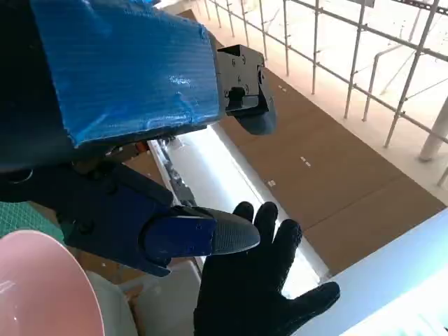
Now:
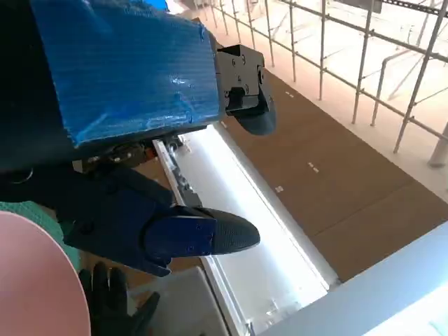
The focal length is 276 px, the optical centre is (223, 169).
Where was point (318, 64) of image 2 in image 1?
[311, 58]
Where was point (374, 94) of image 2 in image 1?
[366, 89]
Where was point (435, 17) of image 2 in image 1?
[428, 12]
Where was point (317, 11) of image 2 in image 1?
[310, 4]
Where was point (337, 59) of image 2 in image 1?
[329, 54]
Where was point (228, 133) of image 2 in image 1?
[222, 128]
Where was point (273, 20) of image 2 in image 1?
[266, 13]
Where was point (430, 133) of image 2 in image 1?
[420, 128]
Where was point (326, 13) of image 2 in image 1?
[319, 7]
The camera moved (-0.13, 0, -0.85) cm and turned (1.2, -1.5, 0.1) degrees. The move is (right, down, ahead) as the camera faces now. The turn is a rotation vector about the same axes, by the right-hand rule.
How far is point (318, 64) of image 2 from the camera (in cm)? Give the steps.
In image 1: (311, 58)
Lens distortion: small
With the camera's turn undone = (311, 58) rotated by (-1.2, 1.5, -0.1) degrees = (318, 64)
Disparity in x = 318 - 318 = 0 px, too small to triangulate
Depth by eye: about 331.1 cm
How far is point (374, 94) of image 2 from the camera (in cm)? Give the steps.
In image 1: (366, 89)
Lens distortion: small
With the camera's turn undone = (366, 89) rotated by (-1.2, 1.5, -0.1) degrees = (374, 94)
Disparity in x = 374 - 374 = 0 px, too small to triangulate
Depth by eye: about 282.8 cm
